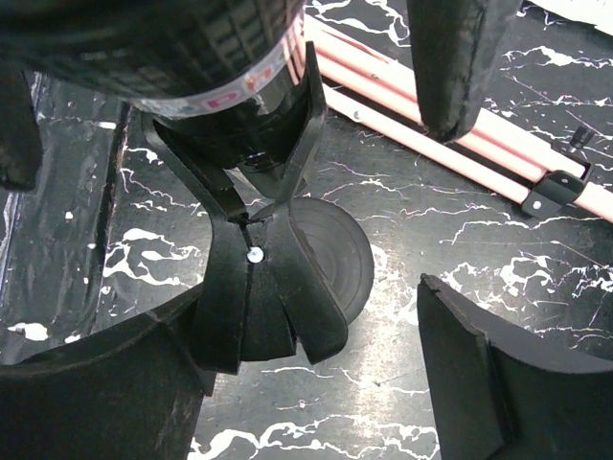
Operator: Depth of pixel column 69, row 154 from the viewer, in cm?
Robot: 34.2 cm.
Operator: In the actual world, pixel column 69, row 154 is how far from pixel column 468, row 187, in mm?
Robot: 318 mm.
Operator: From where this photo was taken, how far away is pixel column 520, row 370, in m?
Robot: 0.061 m.
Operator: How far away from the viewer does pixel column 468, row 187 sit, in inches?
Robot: 12.8 in.
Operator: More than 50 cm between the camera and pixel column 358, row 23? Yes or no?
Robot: No.
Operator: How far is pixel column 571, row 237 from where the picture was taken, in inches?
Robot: 12.5 in.
